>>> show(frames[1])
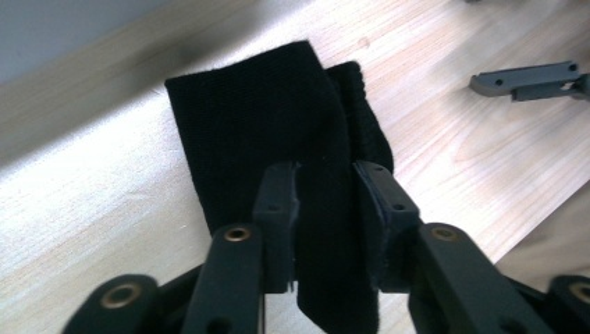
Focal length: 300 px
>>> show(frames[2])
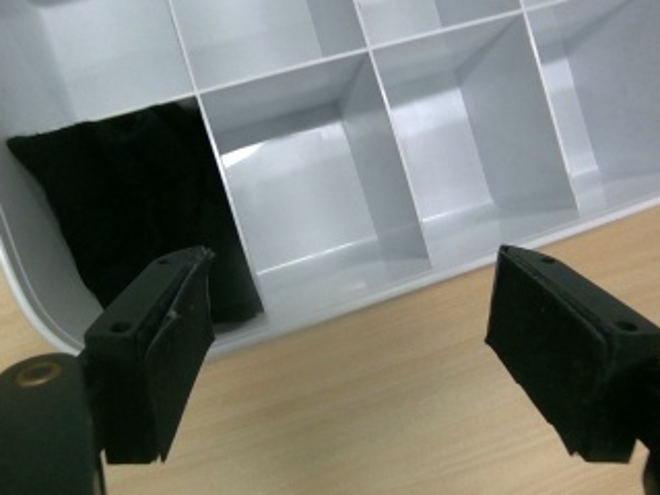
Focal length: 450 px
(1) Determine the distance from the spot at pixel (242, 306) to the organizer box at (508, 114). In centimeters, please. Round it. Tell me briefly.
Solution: roughly 14 cm
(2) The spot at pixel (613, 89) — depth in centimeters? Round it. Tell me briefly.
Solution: The camera is 21 cm from the spot at pixel (613, 89).
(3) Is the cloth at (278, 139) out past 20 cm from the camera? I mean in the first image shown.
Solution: nope
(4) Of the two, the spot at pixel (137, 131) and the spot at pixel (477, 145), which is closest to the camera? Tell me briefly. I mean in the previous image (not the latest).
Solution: That's the spot at pixel (137, 131).
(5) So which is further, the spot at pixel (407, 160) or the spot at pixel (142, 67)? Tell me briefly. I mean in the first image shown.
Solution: It's the spot at pixel (407, 160).
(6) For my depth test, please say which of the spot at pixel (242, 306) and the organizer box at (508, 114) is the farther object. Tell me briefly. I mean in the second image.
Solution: I'd go with the organizer box at (508, 114).
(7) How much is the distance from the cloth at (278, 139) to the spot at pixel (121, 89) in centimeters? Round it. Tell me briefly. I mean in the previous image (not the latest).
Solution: Looks like 7 cm.
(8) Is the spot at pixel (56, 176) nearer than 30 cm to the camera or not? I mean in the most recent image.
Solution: yep
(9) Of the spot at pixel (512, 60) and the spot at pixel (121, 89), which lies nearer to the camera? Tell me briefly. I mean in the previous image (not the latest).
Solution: The closer one is the spot at pixel (121, 89).
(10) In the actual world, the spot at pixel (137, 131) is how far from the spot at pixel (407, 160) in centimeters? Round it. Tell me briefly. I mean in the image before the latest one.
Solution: The distance is about 13 cm.
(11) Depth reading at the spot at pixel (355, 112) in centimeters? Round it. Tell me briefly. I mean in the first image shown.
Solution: That's 13 cm.
